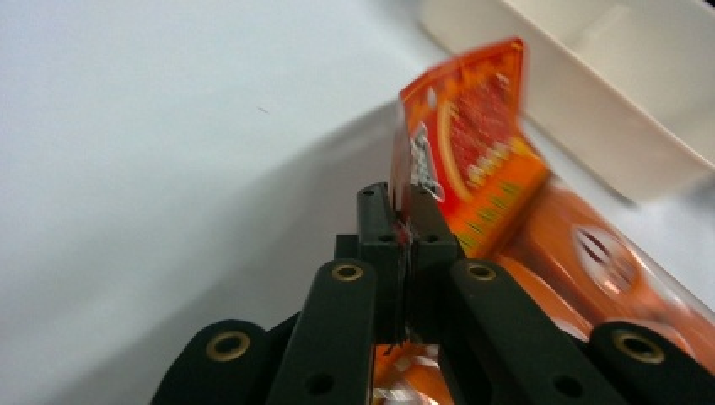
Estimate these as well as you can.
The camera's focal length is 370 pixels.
<question>Estimate the camera's range to the spot at <607, 29>. I need it in mm.</question>
<answer>306</answer>
<question>From this vantage point, how far off is the spot at <688, 120> in mm?</question>
<answer>285</answer>
<question>What is the depth value of the spot at <533, 76> in mm?</question>
<answer>238</answer>
<question>At what distance from the camera does the spot at <464, 26> appear in mm?</question>
<answer>249</answer>
<question>Which is the more faraway one, the spot at <108, 383> or the spot at <371, 140>?</question>
<answer>spot at <371, 140></answer>
<question>What distance separates the spot at <368, 174> from the spot at <688, 120> in mm?</question>
<answer>283</answer>
<question>What distance separates the spot at <108, 383> from the spot at <607, 29> in mm?</question>
<answer>398</answer>
<question>I'd like the distance from the camera to the spot at <368, 174>. I need it in mm.</question>
<answer>171</answer>
